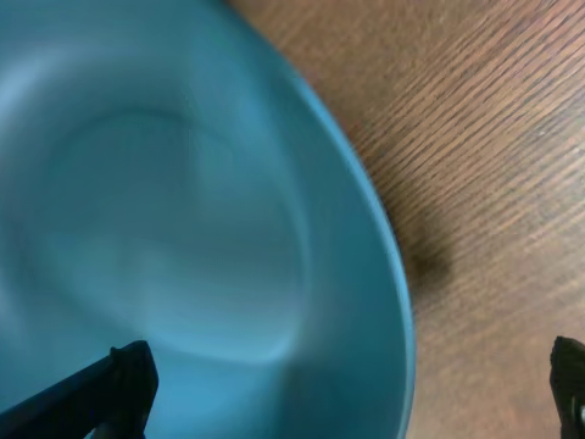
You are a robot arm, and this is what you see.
Give the straight-line distance between the blue bowl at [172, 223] and the tool tip. A rough figure will do. Answer: 9 centimetres
